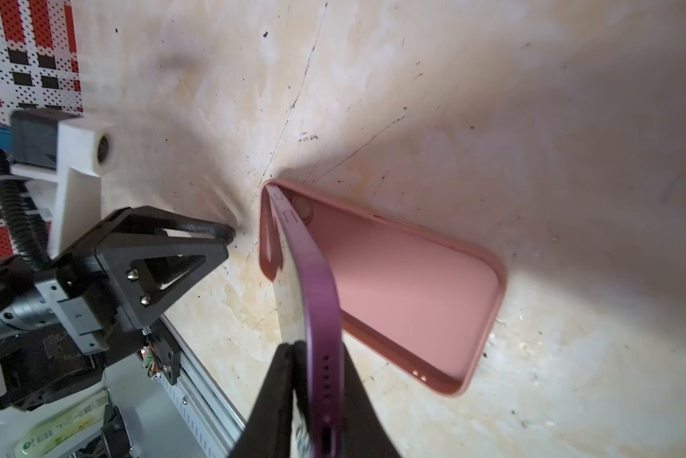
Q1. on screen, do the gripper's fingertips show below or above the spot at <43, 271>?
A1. below

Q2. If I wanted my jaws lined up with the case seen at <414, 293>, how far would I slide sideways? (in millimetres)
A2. right: 54

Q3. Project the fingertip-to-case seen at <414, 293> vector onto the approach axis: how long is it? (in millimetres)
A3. 45

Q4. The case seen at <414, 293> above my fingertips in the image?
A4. yes

